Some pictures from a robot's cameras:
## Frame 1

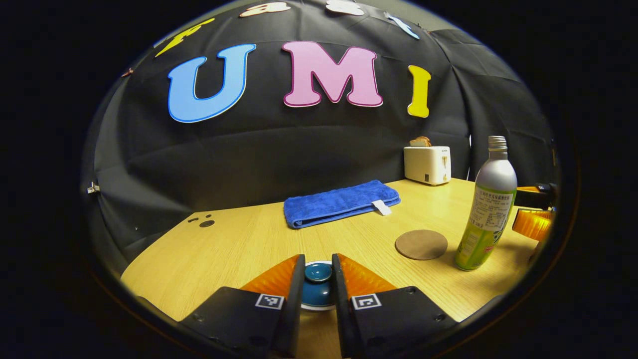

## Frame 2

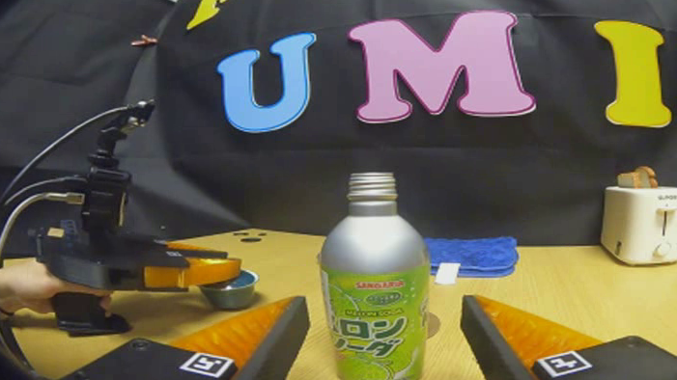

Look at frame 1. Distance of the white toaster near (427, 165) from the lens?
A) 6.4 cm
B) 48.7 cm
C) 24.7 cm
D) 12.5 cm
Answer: B
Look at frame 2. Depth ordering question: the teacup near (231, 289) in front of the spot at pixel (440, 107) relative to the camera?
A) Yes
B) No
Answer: A
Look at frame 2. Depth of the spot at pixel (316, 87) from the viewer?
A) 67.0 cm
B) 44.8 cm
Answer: A
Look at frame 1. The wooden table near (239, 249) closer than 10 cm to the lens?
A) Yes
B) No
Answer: B
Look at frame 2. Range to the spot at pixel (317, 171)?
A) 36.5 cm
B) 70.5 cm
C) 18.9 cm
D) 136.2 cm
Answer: B
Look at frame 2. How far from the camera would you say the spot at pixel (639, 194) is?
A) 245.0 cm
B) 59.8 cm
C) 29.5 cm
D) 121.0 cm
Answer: C
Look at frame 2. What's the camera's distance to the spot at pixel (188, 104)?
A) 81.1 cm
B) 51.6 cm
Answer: A
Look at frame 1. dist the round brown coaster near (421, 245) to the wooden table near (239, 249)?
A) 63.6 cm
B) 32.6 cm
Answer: B
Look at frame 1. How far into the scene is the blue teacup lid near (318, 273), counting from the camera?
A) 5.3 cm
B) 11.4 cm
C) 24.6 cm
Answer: B
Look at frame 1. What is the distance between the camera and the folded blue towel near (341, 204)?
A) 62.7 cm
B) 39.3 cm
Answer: B
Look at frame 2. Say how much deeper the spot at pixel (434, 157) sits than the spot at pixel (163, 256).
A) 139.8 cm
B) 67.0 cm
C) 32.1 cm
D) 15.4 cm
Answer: C
